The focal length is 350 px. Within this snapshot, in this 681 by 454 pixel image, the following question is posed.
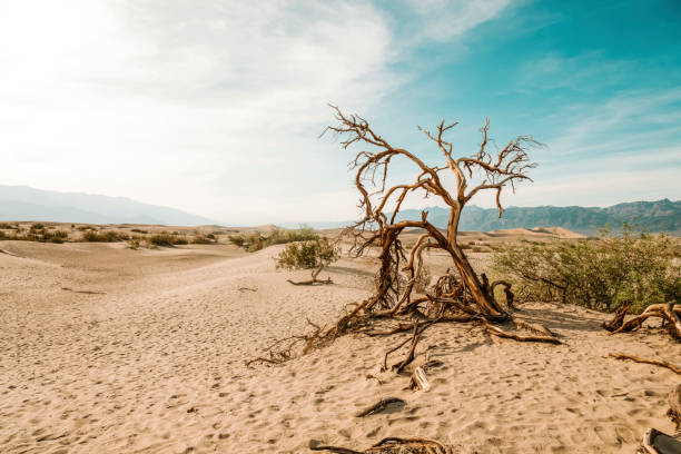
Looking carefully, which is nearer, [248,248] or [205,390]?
[205,390]

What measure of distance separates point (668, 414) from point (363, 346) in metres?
3.94

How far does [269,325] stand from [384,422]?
578 cm

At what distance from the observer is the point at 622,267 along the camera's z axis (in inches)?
302

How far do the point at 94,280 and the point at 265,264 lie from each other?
23.3 feet

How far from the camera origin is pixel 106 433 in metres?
3.87

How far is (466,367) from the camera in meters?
4.68

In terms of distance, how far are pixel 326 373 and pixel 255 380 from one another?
1115mm

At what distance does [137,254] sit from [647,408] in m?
24.1

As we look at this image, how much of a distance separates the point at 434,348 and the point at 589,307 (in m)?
5.11

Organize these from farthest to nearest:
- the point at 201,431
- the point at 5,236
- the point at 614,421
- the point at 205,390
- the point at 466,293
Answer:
1. the point at 5,236
2. the point at 466,293
3. the point at 205,390
4. the point at 201,431
5. the point at 614,421

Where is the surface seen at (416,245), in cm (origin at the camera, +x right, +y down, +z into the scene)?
(131, 31, 596)

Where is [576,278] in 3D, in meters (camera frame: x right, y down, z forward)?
(5.67, 1.24, 8.34)

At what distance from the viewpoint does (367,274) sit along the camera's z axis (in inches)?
648

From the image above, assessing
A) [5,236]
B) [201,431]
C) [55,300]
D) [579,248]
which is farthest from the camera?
[5,236]

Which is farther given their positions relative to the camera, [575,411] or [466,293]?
[466,293]

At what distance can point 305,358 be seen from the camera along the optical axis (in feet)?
19.9

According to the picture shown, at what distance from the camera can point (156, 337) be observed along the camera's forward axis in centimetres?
782

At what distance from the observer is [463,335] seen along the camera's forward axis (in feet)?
19.6

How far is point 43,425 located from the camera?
406 centimetres

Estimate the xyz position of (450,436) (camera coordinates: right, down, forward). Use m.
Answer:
(0.99, 1.90, 3.14)

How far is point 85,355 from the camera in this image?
6.65 m

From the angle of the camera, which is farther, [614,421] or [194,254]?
[194,254]
